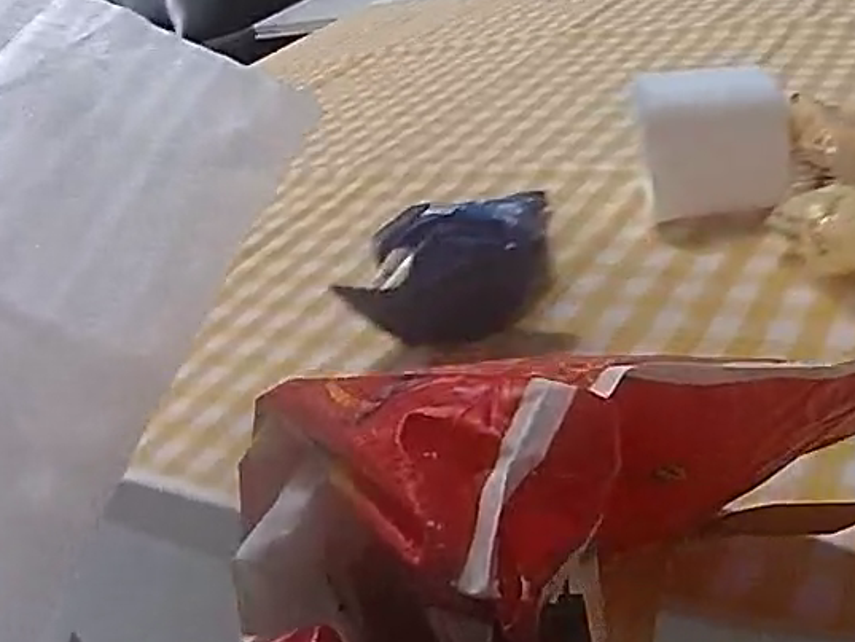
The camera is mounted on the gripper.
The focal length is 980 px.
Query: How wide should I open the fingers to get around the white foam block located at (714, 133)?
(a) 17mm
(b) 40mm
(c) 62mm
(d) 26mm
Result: (c) 62mm
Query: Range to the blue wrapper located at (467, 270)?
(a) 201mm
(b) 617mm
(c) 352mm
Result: (c) 352mm
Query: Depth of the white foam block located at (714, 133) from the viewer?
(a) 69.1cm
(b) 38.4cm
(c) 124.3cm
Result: (b) 38.4cm
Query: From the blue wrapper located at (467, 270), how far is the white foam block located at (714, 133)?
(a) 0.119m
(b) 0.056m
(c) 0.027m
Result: (a) 0.119m
